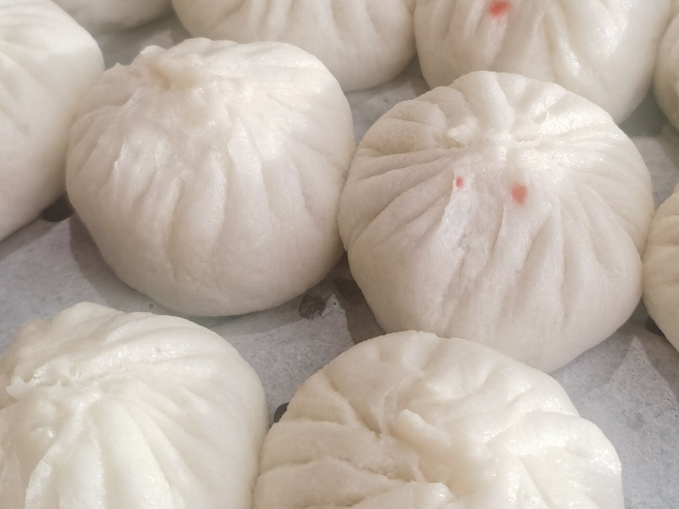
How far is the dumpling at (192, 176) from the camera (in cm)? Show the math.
Edges: (65, 169), (348, 169)
True size ≈ 6.5 cm
Apparent size = 348 - 65 = 283 px
Focal length ≈ 1370 px
Distance = focal length × true size / apparent size = 1370 × 6.5 / 283 = 31.5 cm
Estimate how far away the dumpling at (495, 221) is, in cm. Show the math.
Edges: (337, 213), (654, 213)
True size ≈ 6.9 cm
Apparent size = 654 - 337 = 317 px
Distance = focal length × true size / apparent size = 1370 × 6.9 / 317 = 29.8 cm
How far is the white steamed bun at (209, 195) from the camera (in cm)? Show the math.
Edges: (65, 176), (346, 176)
True size ≈ 6.4 cm
Apparent size = 346 - 65 = 281 px
Distance = focal length × true size / apparent size = 1370 × 6.4 / 281 = 31.2 cm
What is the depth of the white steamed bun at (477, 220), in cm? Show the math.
Edges: (337, 218), (652, 216)
True size ≈ 6.9 cm
Apparent size = √((652 - 337)² + (218 - 216)²) = 315 px
Distance = focal length × true size / apparent size = 1370 × 6.9 / 315 = 30.0 cm
